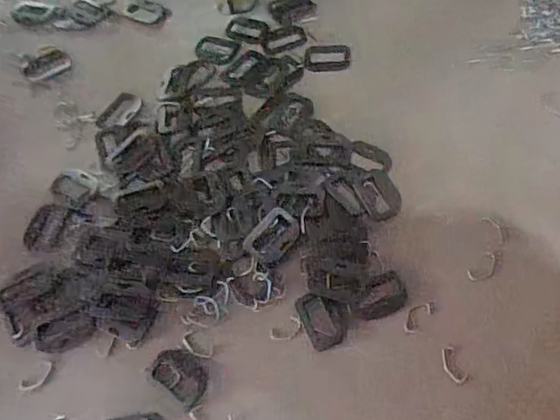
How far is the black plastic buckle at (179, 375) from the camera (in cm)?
52.0
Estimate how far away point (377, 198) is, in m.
0.600
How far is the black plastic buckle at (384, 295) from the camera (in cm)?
54.9
